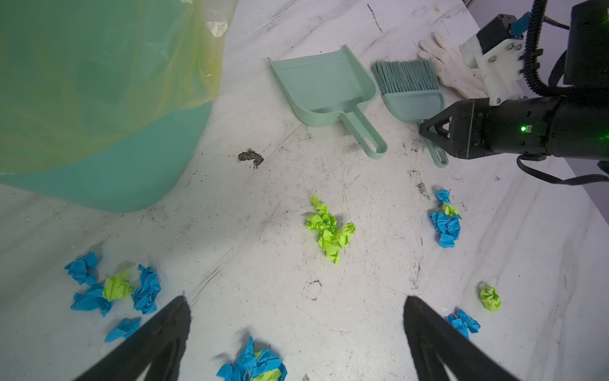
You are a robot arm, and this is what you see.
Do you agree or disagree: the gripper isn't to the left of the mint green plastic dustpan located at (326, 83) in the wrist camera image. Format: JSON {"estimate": "disagree"}
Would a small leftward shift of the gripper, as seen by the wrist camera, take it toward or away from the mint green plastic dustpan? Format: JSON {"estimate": "away from"}
